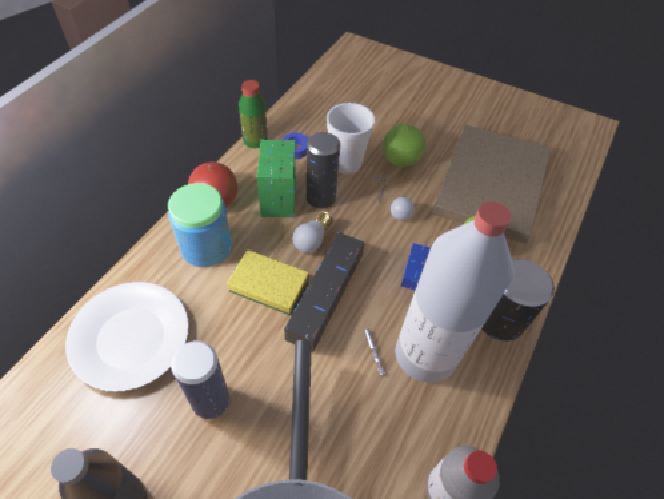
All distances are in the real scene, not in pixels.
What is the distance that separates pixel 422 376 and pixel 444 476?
16.3 centimetres

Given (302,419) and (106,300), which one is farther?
(106,300)

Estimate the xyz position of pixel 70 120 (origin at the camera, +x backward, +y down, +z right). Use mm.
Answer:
(-856, -226, -459)

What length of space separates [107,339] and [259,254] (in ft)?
0.849

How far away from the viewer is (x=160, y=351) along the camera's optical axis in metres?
0.704

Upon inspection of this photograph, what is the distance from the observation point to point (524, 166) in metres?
0.937

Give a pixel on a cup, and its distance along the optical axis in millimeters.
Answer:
[351,143], 865 millimeters

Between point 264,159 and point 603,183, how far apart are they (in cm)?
173.3

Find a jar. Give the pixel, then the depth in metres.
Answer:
[200,224], 0.716 metres

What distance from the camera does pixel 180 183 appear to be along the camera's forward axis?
4.060 ft

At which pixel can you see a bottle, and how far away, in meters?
[463, 482], 0.533 meters

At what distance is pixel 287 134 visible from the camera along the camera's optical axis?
39.19 inches

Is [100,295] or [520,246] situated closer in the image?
[100,295]

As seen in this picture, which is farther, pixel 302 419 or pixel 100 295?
pixel 100 295

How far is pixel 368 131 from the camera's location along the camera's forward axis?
33.83 inches

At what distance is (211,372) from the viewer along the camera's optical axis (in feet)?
1.840

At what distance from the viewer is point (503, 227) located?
0.478 m

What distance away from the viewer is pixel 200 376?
1.819 ft

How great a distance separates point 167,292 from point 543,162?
2.291ft

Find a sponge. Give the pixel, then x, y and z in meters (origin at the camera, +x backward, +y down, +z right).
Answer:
[268,282], at (-0.762, 0.050, -0.097)

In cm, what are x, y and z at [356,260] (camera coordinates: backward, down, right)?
(-79.0, 1.8, 3.8)
